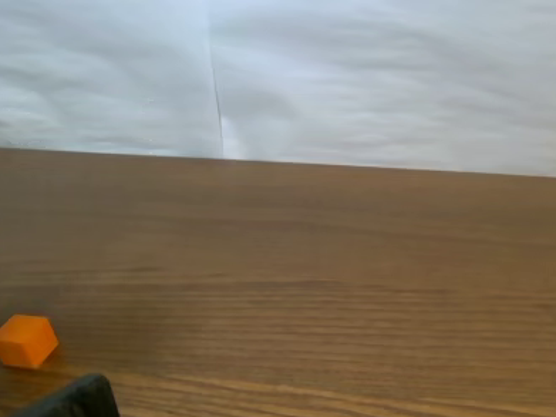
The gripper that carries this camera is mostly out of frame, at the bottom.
Query: For alignment with the small orange cube, would you move the gripper left or right?
Result: Left
Query: how far till the fingertips are even with the small orange cube
Result: Approx. 179 millimetres
